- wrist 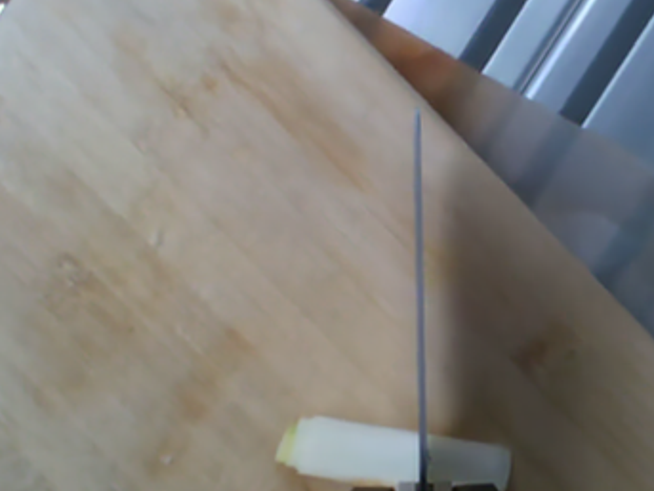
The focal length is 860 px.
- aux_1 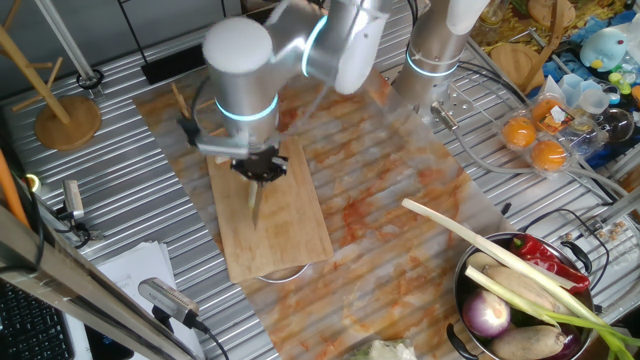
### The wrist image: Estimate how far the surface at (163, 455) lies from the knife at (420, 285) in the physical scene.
4.1 inches.

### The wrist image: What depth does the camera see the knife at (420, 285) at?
11.2 inches.

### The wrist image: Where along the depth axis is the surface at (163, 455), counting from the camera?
11.8 inches.

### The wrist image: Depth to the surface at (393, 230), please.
11.2 inches.

